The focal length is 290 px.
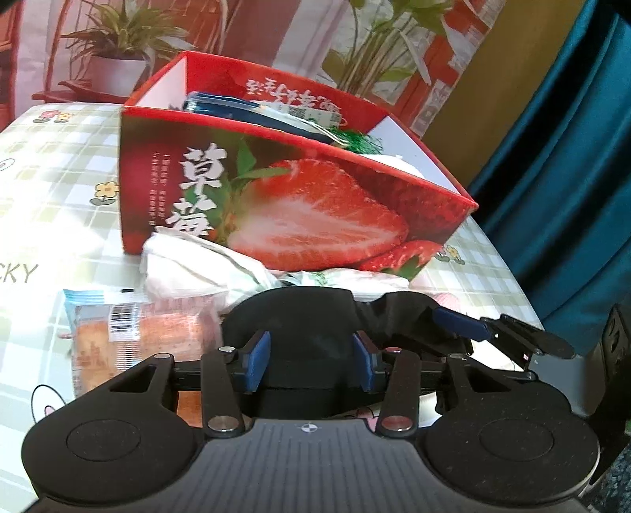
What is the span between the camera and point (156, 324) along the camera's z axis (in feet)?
0.451

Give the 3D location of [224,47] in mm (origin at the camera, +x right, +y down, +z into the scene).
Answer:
(-168, -432, 447)

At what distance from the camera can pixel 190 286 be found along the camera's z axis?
6.70 inches

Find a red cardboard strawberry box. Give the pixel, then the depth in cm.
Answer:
(316, 205), 22.1 cm

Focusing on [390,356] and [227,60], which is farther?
[227,60]

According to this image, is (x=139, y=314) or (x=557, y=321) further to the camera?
(x=557, y=321)

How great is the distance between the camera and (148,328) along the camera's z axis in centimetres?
13.4

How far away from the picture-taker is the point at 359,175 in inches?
8.09

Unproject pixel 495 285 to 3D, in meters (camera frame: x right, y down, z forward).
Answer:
(0.322, 0.034, 0.436)

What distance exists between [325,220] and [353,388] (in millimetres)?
130

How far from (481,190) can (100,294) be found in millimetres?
927

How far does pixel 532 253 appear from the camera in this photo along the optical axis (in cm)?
50.4

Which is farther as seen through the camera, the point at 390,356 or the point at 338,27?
the point at 338,27

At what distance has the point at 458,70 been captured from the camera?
1.668 feet

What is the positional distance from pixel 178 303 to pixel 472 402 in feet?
0.492

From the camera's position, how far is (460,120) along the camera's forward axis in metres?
0.629

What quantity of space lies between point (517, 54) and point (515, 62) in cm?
2.6

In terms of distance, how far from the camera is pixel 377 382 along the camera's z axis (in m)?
0.097
